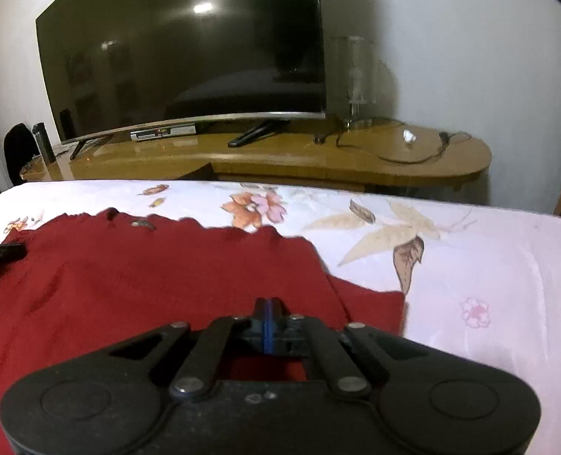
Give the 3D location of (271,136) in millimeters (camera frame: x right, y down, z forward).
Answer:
(-23, -249, 731)

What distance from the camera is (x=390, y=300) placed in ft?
0.49

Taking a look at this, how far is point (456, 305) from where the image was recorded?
16.0cm

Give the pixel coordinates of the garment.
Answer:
(160,278)

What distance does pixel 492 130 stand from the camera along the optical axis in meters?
0.74

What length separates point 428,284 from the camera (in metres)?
0.18

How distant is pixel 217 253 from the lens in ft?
0.69

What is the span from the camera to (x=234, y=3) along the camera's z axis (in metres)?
0.53

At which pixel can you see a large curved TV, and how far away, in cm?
(182,63), 66.6 cm

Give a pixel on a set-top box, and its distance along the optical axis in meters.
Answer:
(164, 131), 0.827 meters

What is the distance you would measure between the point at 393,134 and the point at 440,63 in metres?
0.34

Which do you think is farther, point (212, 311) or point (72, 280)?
point (72, 280)

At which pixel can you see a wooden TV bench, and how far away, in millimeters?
(316, 158), 598 millimeters

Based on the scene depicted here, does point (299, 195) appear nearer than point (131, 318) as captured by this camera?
No

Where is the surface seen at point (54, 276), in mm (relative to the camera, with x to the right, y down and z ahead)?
(-193, 40, 177)

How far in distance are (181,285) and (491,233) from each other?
28.1cm

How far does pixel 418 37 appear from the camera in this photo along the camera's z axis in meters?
0.65

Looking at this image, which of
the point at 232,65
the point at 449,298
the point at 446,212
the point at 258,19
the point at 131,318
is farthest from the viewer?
the point at 232,65

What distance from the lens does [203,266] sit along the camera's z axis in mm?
199

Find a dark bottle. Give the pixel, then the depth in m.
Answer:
(43, 141), 0.870 m

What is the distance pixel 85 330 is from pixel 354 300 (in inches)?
6.43

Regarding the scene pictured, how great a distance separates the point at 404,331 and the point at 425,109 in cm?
90.2
